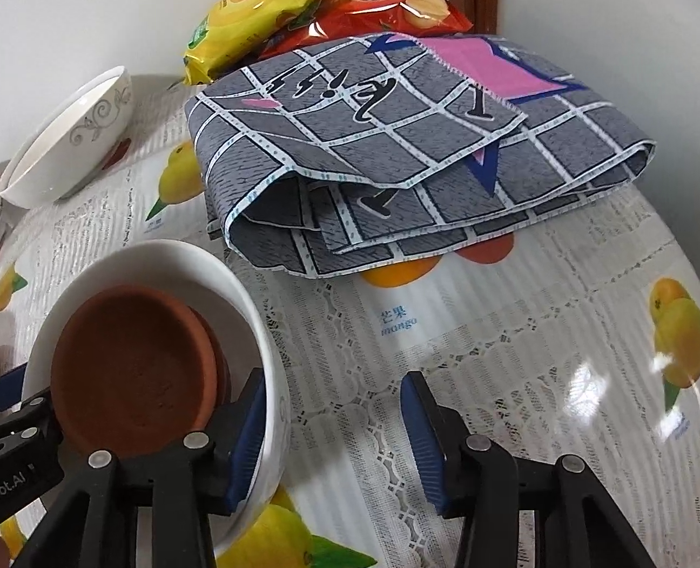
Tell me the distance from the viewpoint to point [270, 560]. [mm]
about 102 mm
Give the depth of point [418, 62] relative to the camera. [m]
about 0.181 m
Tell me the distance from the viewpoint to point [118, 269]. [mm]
about 111 mm
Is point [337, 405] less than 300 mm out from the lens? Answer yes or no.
yes
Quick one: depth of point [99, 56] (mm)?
about 253 mm
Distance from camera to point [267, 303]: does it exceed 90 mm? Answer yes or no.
yes
